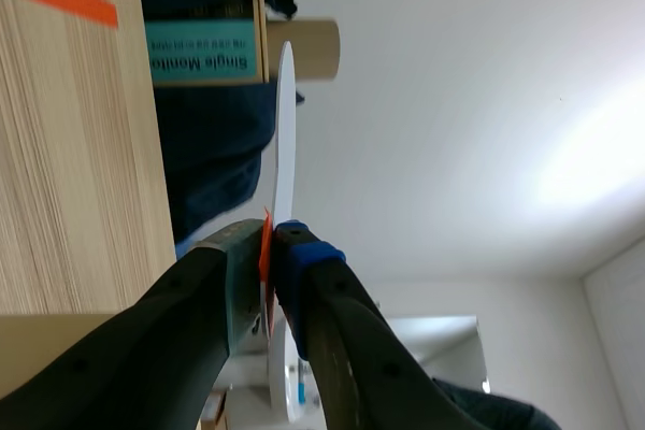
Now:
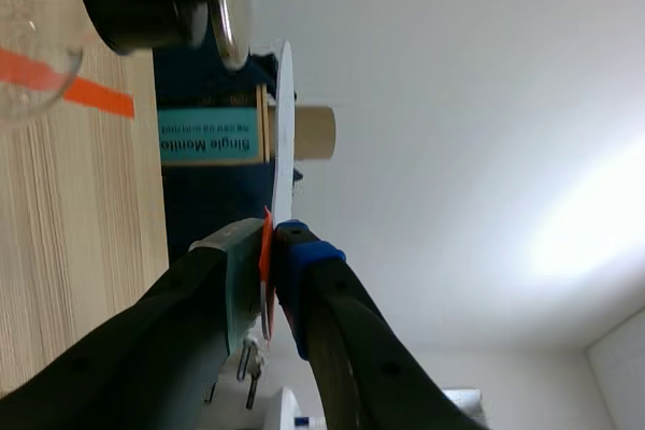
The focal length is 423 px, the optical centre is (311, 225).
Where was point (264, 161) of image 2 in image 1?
[264, 81]
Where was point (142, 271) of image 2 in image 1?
[138, 196]
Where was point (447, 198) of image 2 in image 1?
[454, 125]
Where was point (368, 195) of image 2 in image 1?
[372, 122]
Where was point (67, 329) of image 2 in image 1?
[61, 254]
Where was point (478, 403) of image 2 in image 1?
[475, 327]
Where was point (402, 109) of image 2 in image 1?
[411, 27]
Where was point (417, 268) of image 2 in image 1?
[420, 198]
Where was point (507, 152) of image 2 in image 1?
[521, 75]
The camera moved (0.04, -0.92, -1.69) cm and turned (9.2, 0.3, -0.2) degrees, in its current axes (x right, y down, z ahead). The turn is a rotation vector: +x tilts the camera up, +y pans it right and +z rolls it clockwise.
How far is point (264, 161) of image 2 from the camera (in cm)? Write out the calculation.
Match in image 1: (264, 81)
Lens distortion: small
With the camera's turn undone = (264, 81) rotated by (-9.2, -0.3, 0.2) degrees = (264, 153)
Parallax in y = 153 − 161 = -8 px, too small to triangulate
Depth by eye ≈ 56.1 cm
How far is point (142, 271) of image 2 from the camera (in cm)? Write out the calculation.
Match in image 1: (138, 196)
Lens distortion: small
With the camera's turn undone = (138, 196) rotated by (-9.2, -0.3, 0.2) degrees = (135, 263)
Parallax in y = 263 − 271 = -8 px, too small to triangulate
Depth by eye ≈ 41.2 cm
